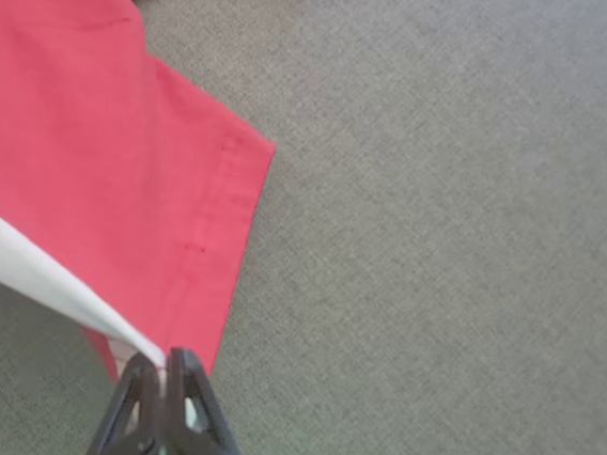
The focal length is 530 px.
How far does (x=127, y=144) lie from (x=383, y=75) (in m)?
0.13

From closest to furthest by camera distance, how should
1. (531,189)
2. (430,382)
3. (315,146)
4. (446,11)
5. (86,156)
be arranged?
(86,156) < (430,382) < (315,146) < (531,189) < (446,11)

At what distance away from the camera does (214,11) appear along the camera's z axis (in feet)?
0.81

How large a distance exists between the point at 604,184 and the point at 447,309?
112mm

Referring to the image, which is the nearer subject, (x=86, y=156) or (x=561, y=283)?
(x=86, y=156)

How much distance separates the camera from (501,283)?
242 millimetres

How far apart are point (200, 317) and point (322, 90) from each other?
120 mm

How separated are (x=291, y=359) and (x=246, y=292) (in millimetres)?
30

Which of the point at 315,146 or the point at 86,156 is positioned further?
the point at 315,146

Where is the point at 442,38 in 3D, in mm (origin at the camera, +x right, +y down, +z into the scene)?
(61, -86, 289)

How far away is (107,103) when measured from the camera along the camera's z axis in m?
0.19

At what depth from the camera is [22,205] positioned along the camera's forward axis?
0.525ft

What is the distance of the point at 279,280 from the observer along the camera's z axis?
0.21m

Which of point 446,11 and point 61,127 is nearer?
point 61,127

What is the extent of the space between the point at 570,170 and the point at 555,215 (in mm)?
28

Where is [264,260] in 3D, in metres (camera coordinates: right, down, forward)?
(-0.015, 0.012, 0.209)

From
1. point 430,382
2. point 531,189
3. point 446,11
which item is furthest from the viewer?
point 446,11

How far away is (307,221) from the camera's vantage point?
0.22 m

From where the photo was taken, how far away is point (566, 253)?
0.26 meters

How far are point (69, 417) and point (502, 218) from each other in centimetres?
19.7

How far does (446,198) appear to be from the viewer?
249mm

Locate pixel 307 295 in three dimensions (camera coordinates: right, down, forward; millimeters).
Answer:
(2, 26, 209)

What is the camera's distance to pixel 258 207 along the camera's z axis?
216 millimetres
